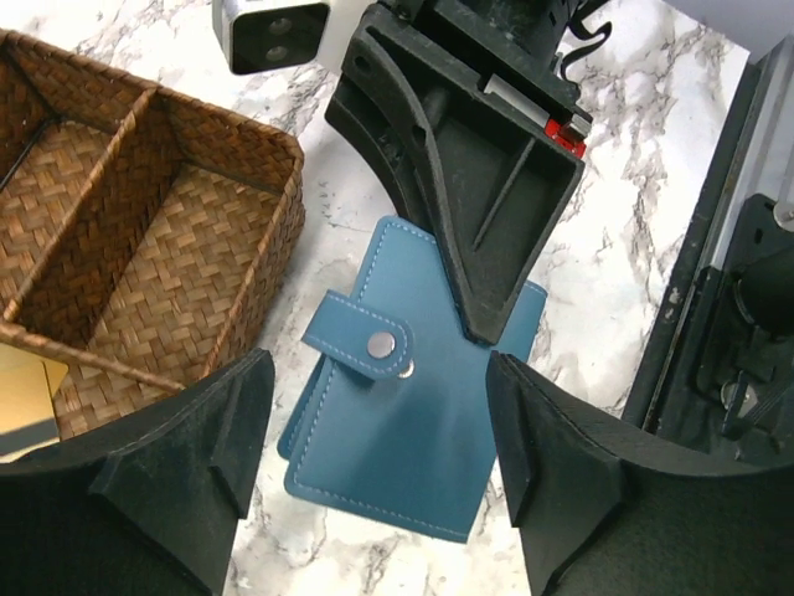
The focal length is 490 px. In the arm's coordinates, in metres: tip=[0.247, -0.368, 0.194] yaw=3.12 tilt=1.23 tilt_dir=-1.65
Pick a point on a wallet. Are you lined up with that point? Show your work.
Wallet: pixel (387, 440)
Spot straight below the gripper: (373, 375)
Offset right in the image ~ 0.006 m
Offset up in the image ~ -0.020 m
Image right, in the arm's axes = (cos(yaw), sin(yaw)) = (cos(3.12), sin(3.12)) = (-1.000, 0.022)
Image up, in the arm's axes = (-sin(yaw), cos(yaw)) = (-0.022, -1.000)
Move = offset right * image right + offset up * image up = 0.006 * (-1.000, 0.022) + (-0.020) * (-0.022, -1.000) = (-0.006, 0.020) m
Goal = tip + move = (0.247, -0.368) + (-0.006, 0.020) = (0.241, -0.348) m
Distance to move = sqrt((-0.006)**2 + 0.020**2) = 0.021 m
Lined up (within 0.02 m)? 0.021 >= 0.02, so no
